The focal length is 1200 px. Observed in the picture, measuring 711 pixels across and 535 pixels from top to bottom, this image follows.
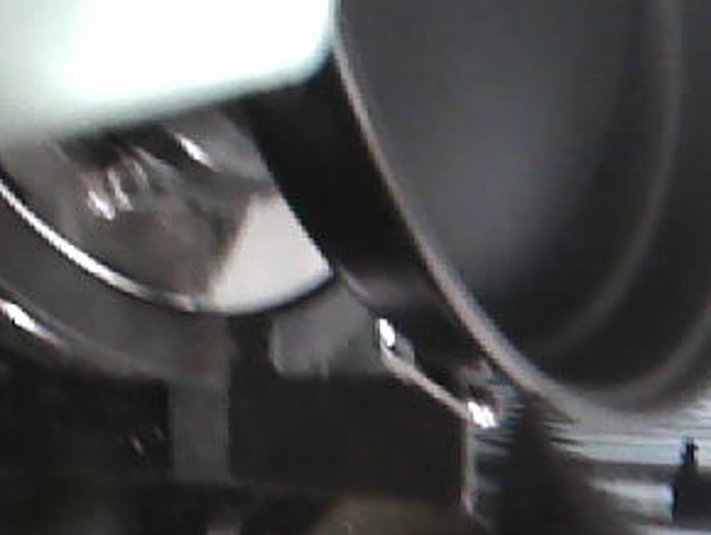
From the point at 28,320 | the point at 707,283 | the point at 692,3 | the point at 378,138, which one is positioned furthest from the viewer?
the point at 692,3

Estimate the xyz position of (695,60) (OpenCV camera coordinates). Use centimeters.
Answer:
(6.9, -4.2, 24.6)

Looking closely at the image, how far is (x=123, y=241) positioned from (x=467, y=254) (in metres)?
0.06

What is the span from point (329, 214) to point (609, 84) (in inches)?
4.38

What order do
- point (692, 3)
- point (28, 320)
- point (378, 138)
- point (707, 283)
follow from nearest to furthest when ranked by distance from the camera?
point (378, 138) < point (28, 320) < point (707, 283) < point (692, 3)

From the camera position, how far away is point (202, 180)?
0.21 metres

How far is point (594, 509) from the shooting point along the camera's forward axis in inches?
4.17

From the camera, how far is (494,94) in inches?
8.20

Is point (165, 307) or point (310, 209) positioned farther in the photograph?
point (165, 307)

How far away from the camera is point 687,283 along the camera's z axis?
0.22 m

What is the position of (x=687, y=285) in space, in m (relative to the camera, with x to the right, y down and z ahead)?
(0.060, 0.003, 0.219)

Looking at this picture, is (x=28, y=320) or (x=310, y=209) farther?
(x=28, y=320)

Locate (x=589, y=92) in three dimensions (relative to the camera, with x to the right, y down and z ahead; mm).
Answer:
(45, -34, 234)

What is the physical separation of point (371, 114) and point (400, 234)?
1.5 cm

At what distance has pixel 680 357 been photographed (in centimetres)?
20.3

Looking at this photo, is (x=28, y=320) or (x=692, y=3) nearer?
(x=28, y=320)

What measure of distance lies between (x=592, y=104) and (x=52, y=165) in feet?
0.35

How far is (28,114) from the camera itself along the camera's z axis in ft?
0.25

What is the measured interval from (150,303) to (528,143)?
7.3cm

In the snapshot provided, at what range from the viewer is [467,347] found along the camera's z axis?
152 millimetres

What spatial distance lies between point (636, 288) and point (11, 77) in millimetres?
163

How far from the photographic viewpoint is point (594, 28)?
0.781 ft

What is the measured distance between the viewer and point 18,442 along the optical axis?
7.59 inches
